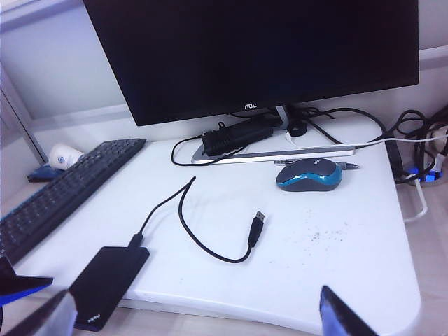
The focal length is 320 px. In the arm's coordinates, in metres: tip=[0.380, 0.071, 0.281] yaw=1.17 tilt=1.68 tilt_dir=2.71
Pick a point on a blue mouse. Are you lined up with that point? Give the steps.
Blue mouse: pixel (309, 175)
Spot straight below the gripper: below the picture
Offset right in the picture ≈ 0.085 m
Offset up in the picture ≈ 0.341 m
Picture right, in the arm's axes = (cos(yaw), sin(yaw)) = (cos(1.17), sin(1.17)) = (0.390, 0.921)
Picture up, in the arm's axes = (-sin(yaw), cos(yaw)) = (-0.921, 0.390)
Move = offset right × picture right + offset up × picture up = 0.085 × (0.390, 0.921) + 0.341 × (-0.921, 0.390) = (-0.281, 0.211) m
Target = tip + move = (0.380, 0.071) + (-0.281, 0.211) = (0.099, 0.282) m
Length of the move = √((-0.281)² + 0.211²) = 0.351 m
Lined up (within 0.02 m)? 0.351 ≥ 0.02, so no
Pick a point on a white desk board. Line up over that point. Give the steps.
White desk board: pixel (210, 210)
Spot straight below the gripper: below the picture
Offset right in the picture ≈ -0.074 m
Offset up in the picture ≈ 0.352 m
Picture right, in the arm's axes = (cos(yaw), sin(yaw)) = (cos(1.17), sin(1.17)) = (0.390, 0.921)
Picture up, in the arm's axes = (-sin(yaw), cos(yaw)) = (-0.921, 0.390)
Move = offset right × picture right + offset up × picture up = -0.074 × (0.390, 0.921) + 0.352 × (-0.921, 0.390) = (-0.353, 0.069) m
Target = tip + move = (0.380, 0.071) + (-0.353, 0.069) = (0.027, 0.140) m
Length of the move = √((-0.353)² + 0.069²) = 0.360 m
Lined up before the move (within 0.02 m)? 0.360 ≥ 0.02, so no
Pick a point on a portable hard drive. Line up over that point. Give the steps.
Portable hard drive: pixel (108, 283)
Spot straight below the gripper: below the picture
Offset right in the picture ≈ -0.196 m
Offset up in the picture ≈ 0.226 m
Picture right, in the arm's axes = (cos(yaw), sin(yaw)) = (cos(1.17), sin(1.17)) = (0.390, 0.921)
Picture up, in the arm's axes = (-sin(yaw), cos(yaw)) = (-0.921, 0.390)
Move = offset right × picture right + offset up × picture up = -0.196 × (0.390, 0.921) + 0.226 × (-0.921, 0.390) = (-0.285, -0.092) m
Target = tip + move = (0.380, 0.071) + (-0.285, -0.092) = (0.095, -0.021) m
Length of the move = √((-0.285)² + (-0.092)²) = 0.299 m
Lined up before the move (within 0.02 m)? 0.299 ≥ 0.02, so no
